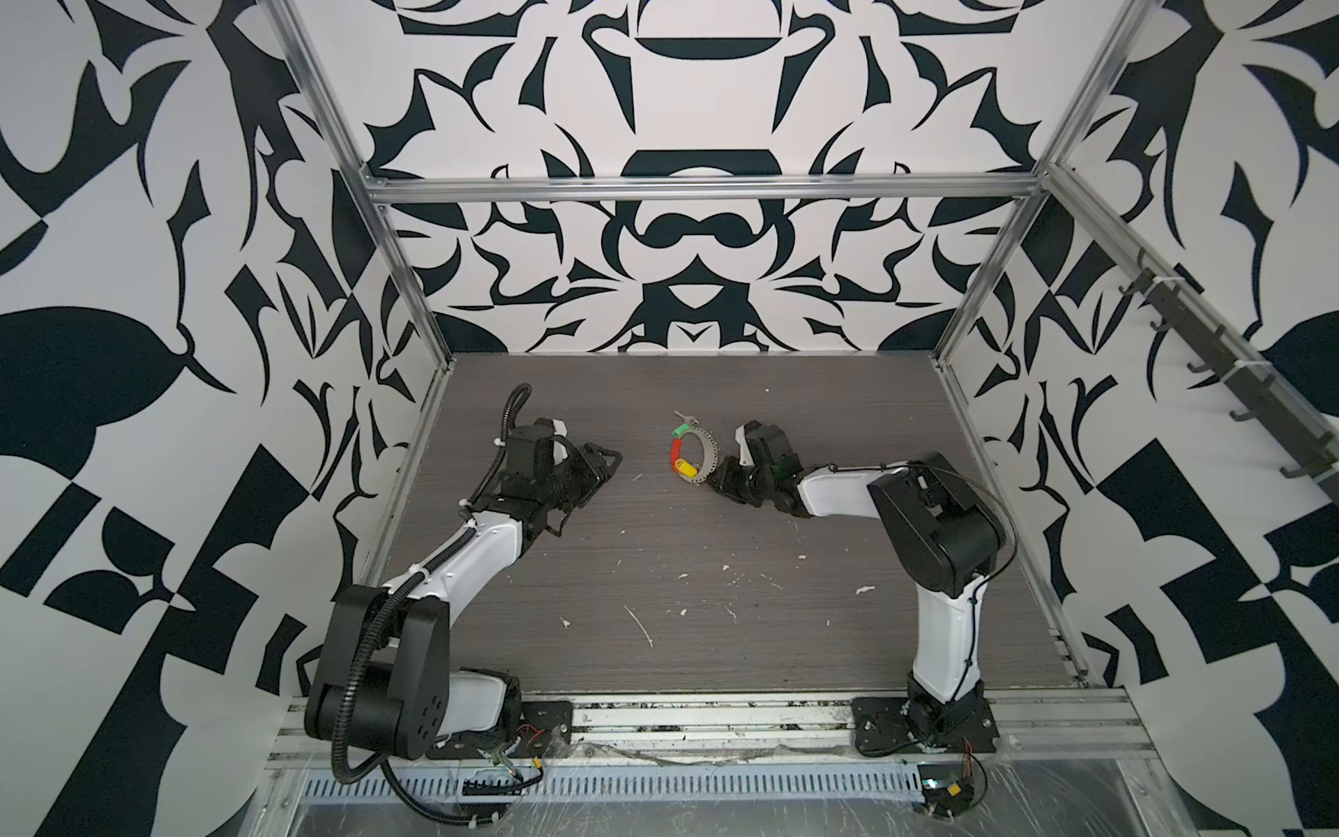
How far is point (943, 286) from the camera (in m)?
1.139
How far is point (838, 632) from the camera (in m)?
0.836
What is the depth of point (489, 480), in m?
0.697
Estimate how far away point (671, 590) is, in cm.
88.5
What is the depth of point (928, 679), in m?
0.650
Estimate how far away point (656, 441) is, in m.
1.089
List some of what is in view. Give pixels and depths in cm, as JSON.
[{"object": "green capped key", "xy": [679, 430], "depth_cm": 109.3}]
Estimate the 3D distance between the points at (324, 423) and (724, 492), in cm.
67.3
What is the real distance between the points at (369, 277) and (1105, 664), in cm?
138.8
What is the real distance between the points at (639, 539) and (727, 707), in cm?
29.9
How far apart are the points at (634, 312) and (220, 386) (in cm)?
73.6
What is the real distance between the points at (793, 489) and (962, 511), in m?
0.239
